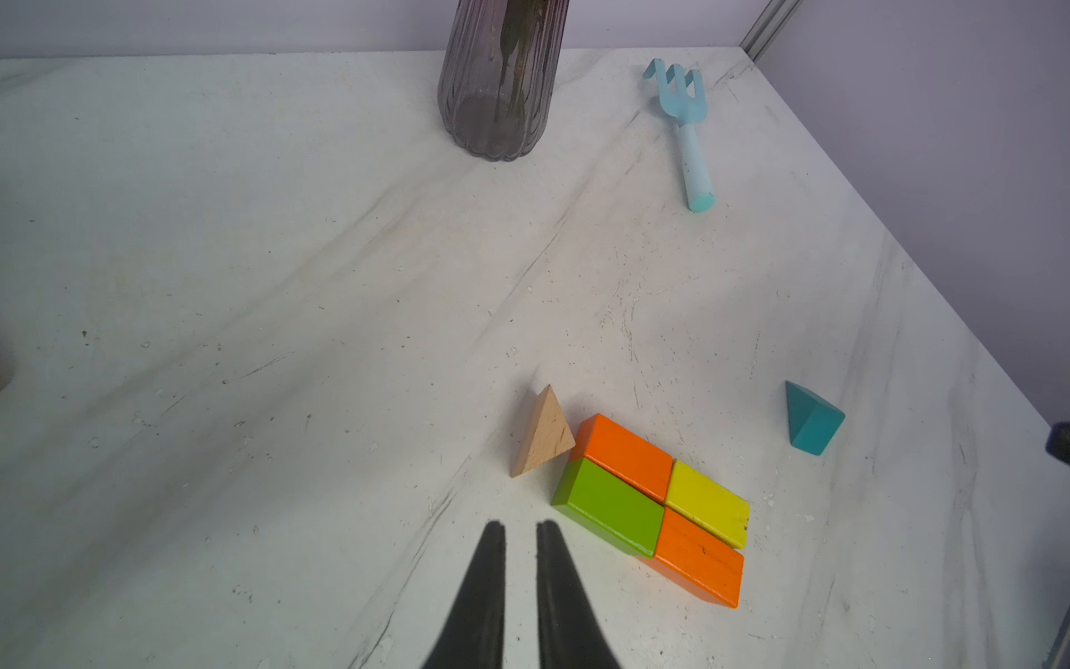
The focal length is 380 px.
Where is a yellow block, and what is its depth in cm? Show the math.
Position in the image: (696, 498)
Edges: (669, 481), (747, 528)
Span in the image = √((747 - 669)² + (528 - 481)²) = 91 px
Actual span ≈ 6.0 cm
Distance = focal length × actual span / span in the image = 380 × 6.0 / 91 = 25.1 cm
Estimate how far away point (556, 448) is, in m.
0.236
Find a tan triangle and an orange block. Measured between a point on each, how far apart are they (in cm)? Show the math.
Tan triangle: at (548, 437), depth ≈ 23.6 cm
Orange block: at (607, 444), depth ≈ 24.5 cm
Gap across the image ≈ 4.0 cm
Depth gap = 24.5 - 23.6 = 0.9 cm
Total distance = √(gap across the image² + depth gap²) = √(4.0² + 0.9²) = 4.1 cm
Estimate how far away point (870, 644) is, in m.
0.273
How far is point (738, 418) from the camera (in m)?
0.320
